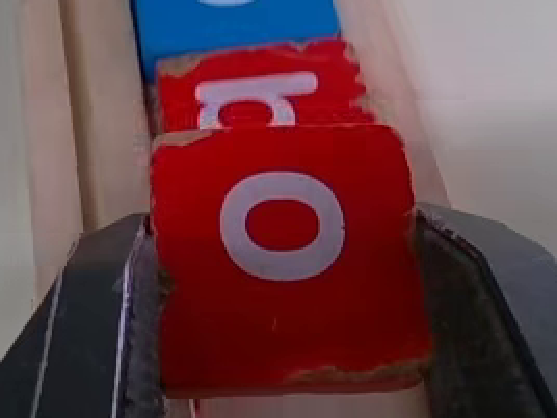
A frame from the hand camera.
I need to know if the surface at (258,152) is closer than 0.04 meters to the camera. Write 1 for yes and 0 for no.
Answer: 0
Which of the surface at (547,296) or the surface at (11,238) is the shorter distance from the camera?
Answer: the surface at (547,296)
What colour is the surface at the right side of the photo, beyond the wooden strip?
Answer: Pale off-white
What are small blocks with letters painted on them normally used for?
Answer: They are normally used as toys for learning letters and spelling words.
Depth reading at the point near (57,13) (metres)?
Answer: roughly 0.133 meters
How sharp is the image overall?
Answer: The image is rather soft and slightly blurry, with little fine detail.
